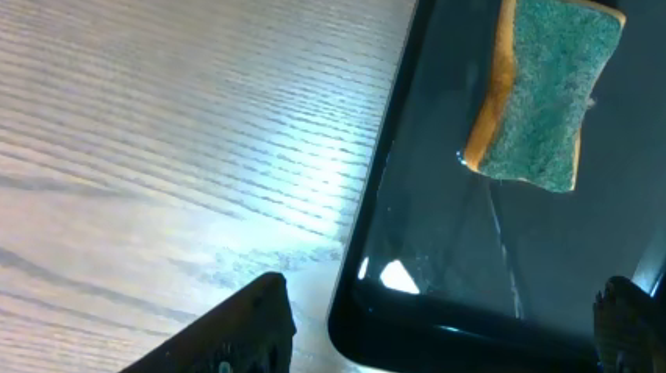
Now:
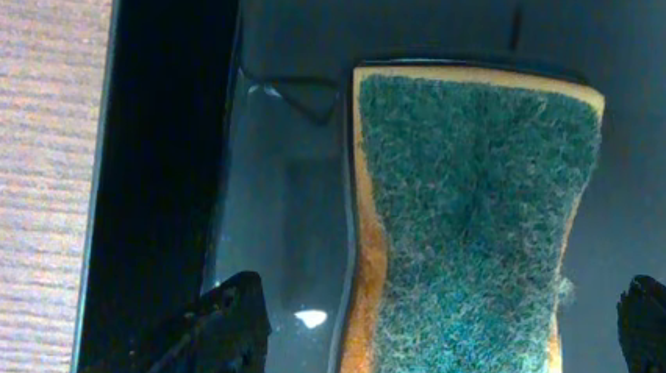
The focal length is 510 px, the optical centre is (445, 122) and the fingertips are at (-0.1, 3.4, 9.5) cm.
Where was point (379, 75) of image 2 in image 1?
out of view
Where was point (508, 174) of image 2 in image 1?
[576, 46]
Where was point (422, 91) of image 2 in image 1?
[545, 2]
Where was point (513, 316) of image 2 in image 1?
[566, 110]
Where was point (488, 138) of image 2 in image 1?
[569, 28]
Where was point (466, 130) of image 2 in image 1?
[560, 23]
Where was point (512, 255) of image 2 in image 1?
[570, 83]
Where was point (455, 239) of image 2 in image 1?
[547, 72]
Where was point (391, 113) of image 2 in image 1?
[530, 10]
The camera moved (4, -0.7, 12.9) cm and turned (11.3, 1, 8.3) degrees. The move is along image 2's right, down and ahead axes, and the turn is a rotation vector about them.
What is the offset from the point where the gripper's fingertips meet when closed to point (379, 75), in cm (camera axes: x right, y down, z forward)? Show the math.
Match in image 1: out of view, so can't triangulate
Depth by eye ≈ 10.4 cm
Right of the camera = (x - centre x) * depth / focal length = (379 - 445) * 10.4 / 510 = -1.3 cm
Down from the camera = (y - centre y) * depth / focal length = (75 - 122) * 10.4 / 510 = -1.0 cm
From the fingertips = (right, down, depth) - fingertips = (-1.3, -1.0, 10.4) - (-0.1, 3.4, 9.5) = (-1.2, -4.4, 0.9) cm
Is that point where the fingertips would close? no
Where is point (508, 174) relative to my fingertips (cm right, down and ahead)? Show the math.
Match in image 1: (576, 46)
Lens distortion: small
Corrected for the turn = (576, 46) rotated by (-11.3, -1, -8.3) degrees = (560, 130)
Shift in x = 560 - 508 = 52 px
Pixels from centre = 560 - 445 = 115 px
Depth = (focal length * move right - pixels from centre * move ahead) / shift = (510 * 4 - 115 * 12.9) / 52 = (2040 - 1483.5) / 52 = 556.5 / 52 = 10.7 cm
Right of the camera = (x - centre x) * depth / focal length = (508 - 445) * 10.7 / 510 = 1.3 cm
Down from the camera = (y - centre y) * depth / focal length = (174 - 122) * 10.7 / 510 = 1.1 cm
From the fingertips = (right, down, depth) - fingertips = (1.3, 1.1, 10.7) - (-0.1, 3.4, 9.5) = (1.4, -2.3, 1.2) cm
Is that point where the fingertips would close? no
